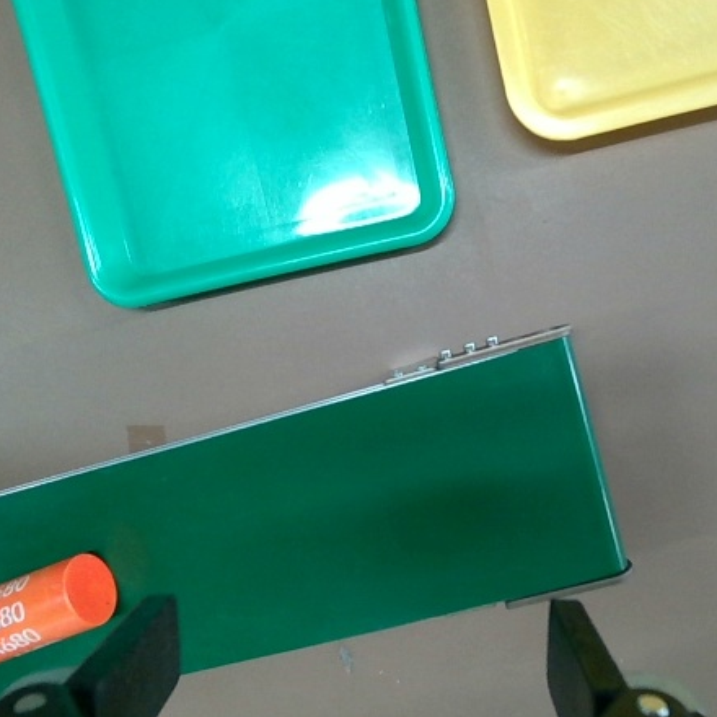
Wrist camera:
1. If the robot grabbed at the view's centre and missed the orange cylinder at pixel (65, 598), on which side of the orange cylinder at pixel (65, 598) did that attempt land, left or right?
Right.
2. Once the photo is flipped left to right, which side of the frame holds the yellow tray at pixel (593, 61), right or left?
Left.
